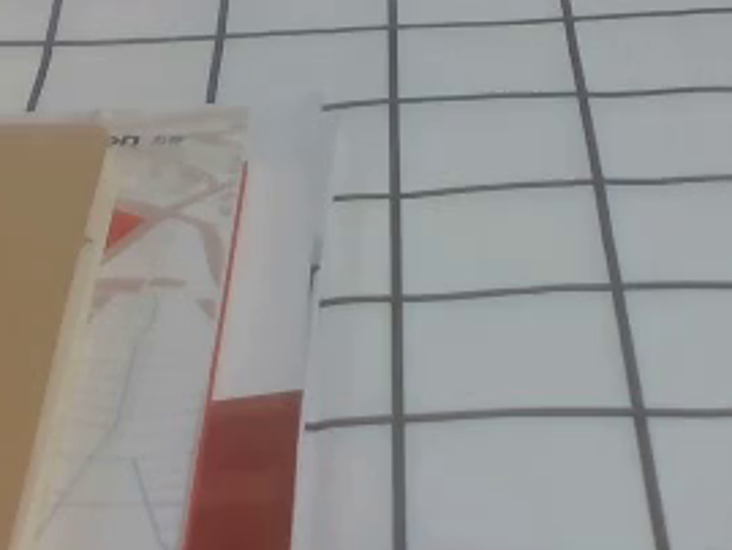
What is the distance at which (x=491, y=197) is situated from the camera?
0.379m

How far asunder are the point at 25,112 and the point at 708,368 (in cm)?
19.0

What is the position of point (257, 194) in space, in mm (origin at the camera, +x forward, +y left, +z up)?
(379, 25, 19)

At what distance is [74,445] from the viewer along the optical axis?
30.3cm

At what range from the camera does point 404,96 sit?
0.415m

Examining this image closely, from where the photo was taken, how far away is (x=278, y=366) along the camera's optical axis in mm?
329

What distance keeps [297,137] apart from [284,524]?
130 mm

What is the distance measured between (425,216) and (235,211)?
44mm

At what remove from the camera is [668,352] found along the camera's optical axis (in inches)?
13.13

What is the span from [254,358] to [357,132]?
0.092 metres

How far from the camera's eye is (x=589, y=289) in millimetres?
351

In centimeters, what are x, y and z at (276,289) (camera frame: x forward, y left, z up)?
(34.9, 1.9, -0.3)

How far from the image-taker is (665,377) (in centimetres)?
32.8

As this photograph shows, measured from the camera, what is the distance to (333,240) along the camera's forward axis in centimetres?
36.6

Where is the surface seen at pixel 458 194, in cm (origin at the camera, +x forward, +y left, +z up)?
(38.1, -2.1, 1.9)

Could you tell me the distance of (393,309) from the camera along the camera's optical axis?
34.8 cm

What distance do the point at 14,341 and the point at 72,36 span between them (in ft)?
0.509
